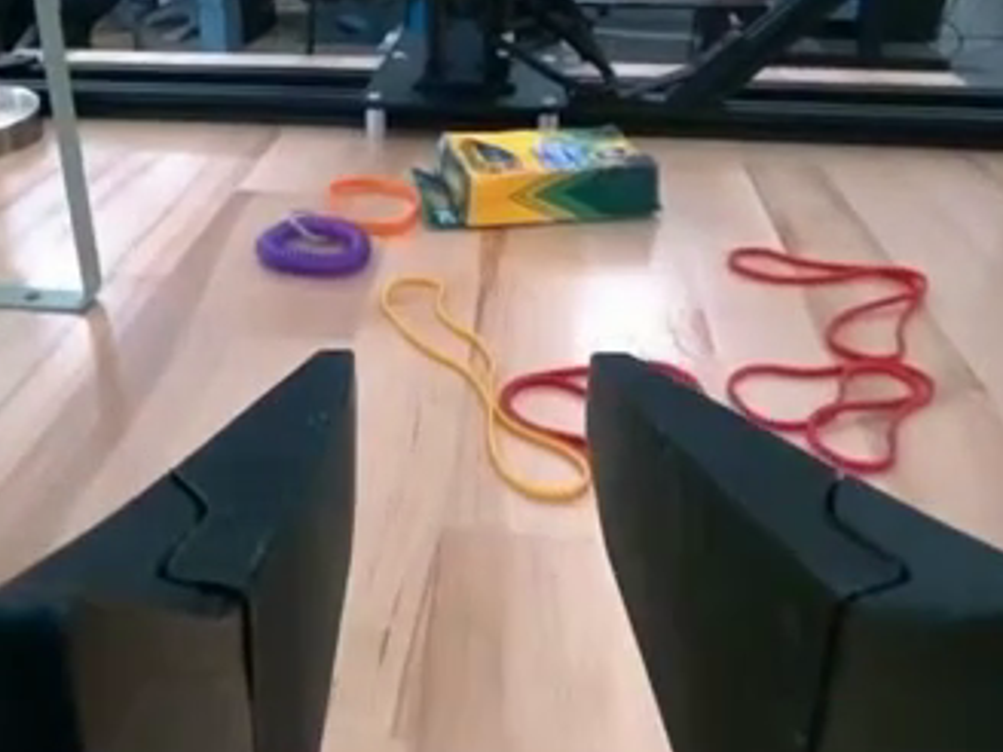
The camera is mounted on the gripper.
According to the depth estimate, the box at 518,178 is 47.9 centimeters from the camera.
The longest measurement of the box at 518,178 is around 10.8 centimeters.
